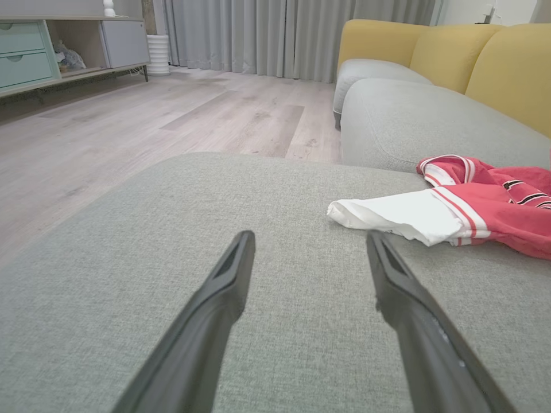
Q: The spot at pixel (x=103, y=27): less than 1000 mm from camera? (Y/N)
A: N.
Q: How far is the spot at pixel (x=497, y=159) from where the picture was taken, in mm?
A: Its depth is about 519 mm.
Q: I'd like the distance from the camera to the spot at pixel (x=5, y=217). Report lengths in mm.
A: The spot at pixel (x=5, y=217) sits about 894 mm away.
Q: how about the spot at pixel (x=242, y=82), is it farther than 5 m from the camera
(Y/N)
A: N.
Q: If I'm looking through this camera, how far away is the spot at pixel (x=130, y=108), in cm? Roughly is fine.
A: Roughly 192 cm.
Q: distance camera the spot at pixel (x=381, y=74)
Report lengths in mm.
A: Estimated at 1581 mm.
